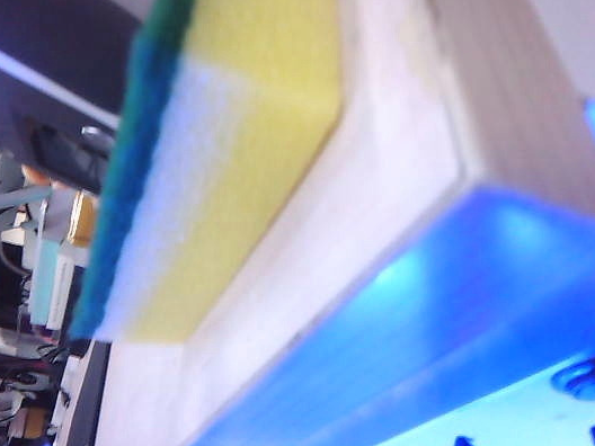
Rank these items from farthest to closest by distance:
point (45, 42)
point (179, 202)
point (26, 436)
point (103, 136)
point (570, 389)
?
point (26, 436) > point (103, 136) > point (45, 42) > point (570, 389) > point (179, 202)

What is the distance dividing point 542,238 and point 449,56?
0.023 m

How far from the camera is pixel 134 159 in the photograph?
3.29 inches

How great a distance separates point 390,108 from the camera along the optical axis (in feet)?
0.232

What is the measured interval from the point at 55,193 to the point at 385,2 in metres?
0.672

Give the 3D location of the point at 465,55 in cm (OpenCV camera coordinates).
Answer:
(2.0, -2.0, 6.1)

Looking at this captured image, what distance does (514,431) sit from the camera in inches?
5.18

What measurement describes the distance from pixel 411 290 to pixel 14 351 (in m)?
1.545

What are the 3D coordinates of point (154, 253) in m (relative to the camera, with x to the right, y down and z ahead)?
(-0.030, 0.006, 0.106)

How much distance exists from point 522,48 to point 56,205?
0.680 m

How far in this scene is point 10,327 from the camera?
131.3 centimetres

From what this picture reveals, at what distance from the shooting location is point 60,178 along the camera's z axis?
291 millimetres

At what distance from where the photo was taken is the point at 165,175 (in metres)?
0.086

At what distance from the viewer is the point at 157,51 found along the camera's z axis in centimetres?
7.0

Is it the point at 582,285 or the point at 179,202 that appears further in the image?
the point at 179,202

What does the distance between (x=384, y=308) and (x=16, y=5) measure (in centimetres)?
16.3

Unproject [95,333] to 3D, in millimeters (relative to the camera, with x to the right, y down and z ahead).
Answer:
(-54, 30, 138)

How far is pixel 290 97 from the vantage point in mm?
75

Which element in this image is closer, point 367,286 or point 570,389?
point 367,286

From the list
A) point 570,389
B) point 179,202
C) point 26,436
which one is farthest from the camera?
point 26,436

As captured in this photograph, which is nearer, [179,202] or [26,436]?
[179,202]

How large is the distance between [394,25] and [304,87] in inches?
0.60

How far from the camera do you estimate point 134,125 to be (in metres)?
0.078
